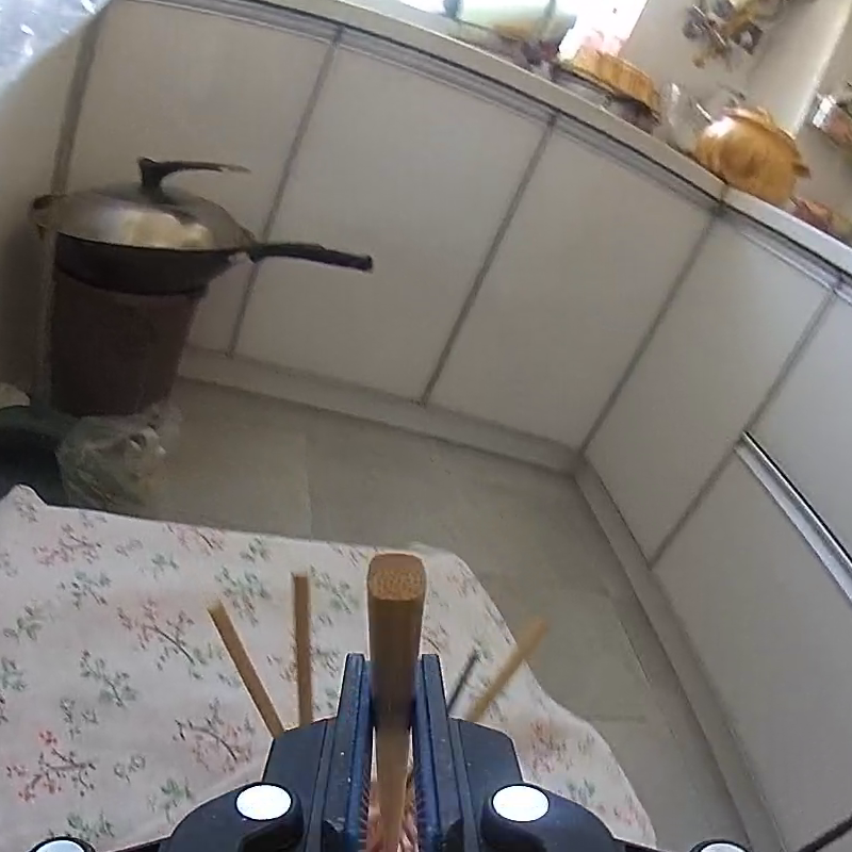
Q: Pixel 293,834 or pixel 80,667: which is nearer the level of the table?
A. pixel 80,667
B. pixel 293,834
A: A
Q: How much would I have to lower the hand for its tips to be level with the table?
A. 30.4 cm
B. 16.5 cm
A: A
